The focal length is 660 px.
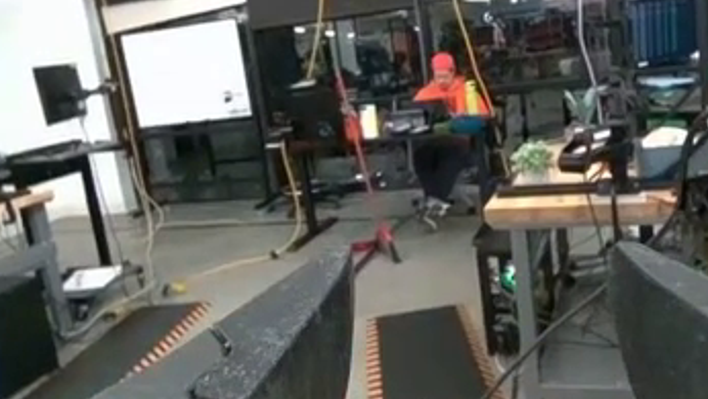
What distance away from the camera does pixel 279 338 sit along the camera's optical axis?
7.4cm

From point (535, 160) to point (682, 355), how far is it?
98.23 inches

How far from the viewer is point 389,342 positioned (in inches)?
129.41

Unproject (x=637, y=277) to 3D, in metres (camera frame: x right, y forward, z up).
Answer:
(0.040, 0.090, -0.011)

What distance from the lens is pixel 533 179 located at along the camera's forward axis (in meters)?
2.367

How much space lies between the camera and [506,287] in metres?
3.001

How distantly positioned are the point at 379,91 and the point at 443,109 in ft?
1.979

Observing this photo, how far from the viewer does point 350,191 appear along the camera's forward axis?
5940 mm

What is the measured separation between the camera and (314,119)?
18.162 feet

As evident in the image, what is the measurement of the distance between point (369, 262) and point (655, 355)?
4.532m

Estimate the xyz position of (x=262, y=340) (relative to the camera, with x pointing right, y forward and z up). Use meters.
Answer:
(-0.010, 0.074, -0.015)

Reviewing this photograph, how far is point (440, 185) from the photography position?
5199 mm

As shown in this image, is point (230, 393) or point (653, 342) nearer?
point (230, 393)

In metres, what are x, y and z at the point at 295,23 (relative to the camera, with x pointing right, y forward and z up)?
(-0.473, 5.534, 1.473)

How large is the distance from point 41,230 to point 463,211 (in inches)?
116.16

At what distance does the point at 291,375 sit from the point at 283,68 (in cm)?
569.6

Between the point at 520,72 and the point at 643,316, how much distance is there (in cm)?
540.4

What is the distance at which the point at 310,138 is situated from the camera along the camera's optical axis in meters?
5.574

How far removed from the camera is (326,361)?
3.42 inches
